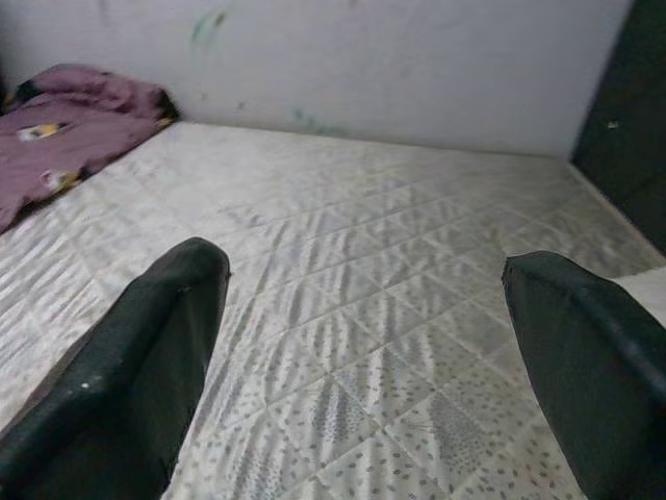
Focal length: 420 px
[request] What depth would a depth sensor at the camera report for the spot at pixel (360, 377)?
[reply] 56.5 cm.
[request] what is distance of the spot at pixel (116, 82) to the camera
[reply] 127.5 cm.
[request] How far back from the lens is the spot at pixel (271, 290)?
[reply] 70.1 cm.
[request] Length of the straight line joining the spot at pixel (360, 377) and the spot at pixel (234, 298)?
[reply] 24.2 cm.
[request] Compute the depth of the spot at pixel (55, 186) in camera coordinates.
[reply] 92.0 cm.
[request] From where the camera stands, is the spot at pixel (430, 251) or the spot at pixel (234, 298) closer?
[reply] The spot at pixel (234, 298).
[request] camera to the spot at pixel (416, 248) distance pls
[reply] 83.5 cm.
